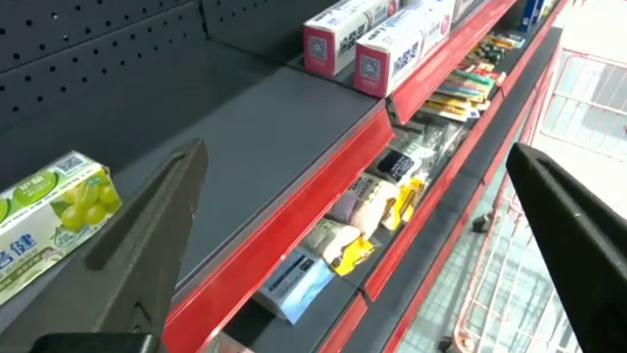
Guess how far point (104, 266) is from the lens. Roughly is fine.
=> Approximately 8 centimetres.
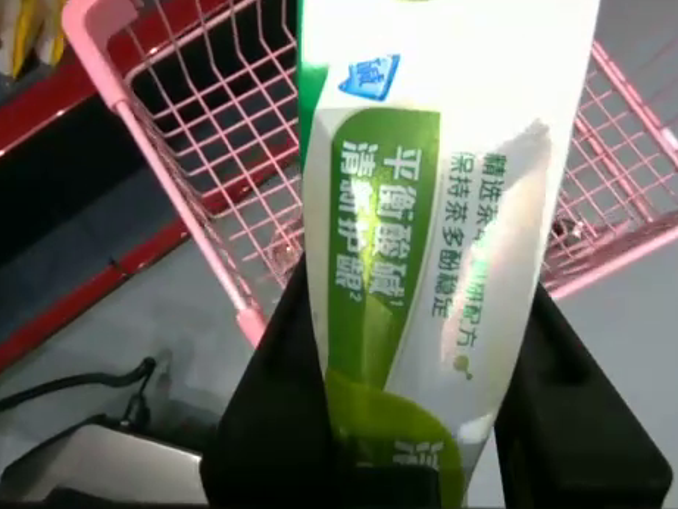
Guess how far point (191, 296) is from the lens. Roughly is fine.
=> Approximately 100 centimetres.
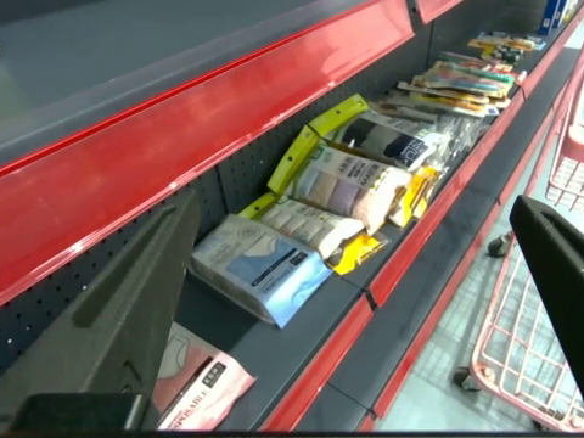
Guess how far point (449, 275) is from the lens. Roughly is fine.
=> Approximately 99 centimetres.
